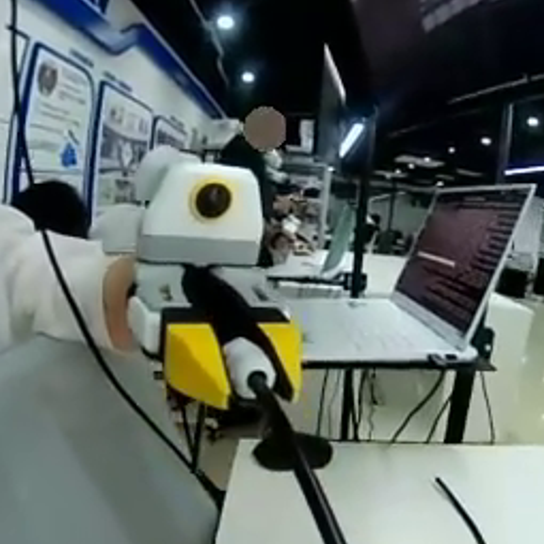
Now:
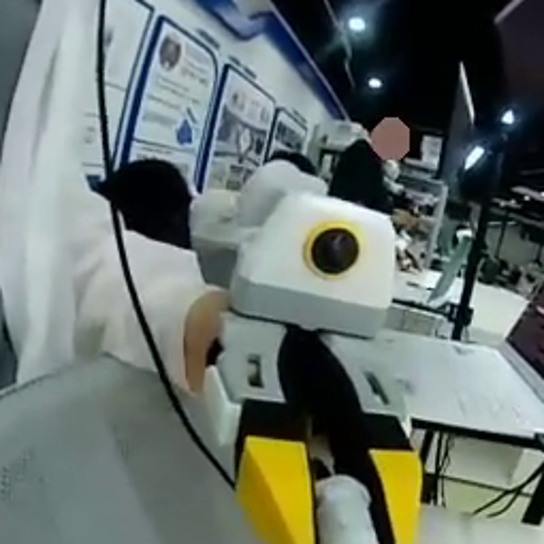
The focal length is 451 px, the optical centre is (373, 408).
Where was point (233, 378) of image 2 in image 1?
[151, 298]
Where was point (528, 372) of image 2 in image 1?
[417, 310]
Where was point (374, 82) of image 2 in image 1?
[247, 76]
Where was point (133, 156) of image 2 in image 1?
[23, 184]
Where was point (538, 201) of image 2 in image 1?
[423, 167]
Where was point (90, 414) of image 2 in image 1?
[33, 384]
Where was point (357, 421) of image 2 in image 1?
[246, 313]
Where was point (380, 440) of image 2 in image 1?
[265, 319]
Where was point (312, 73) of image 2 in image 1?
[186, 78]
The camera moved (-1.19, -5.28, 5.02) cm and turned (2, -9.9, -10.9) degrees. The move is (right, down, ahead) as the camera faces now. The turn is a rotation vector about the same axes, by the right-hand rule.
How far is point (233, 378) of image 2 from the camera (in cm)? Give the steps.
In image 1: (151, 298)
Lens distortion: too large to triangulate
Depth ≈ 16.3 cm
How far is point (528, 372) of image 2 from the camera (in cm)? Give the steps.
In image 1: (417, 310)
Lens distortion: too large to triangulate
Depth ≈ 66.6 cm
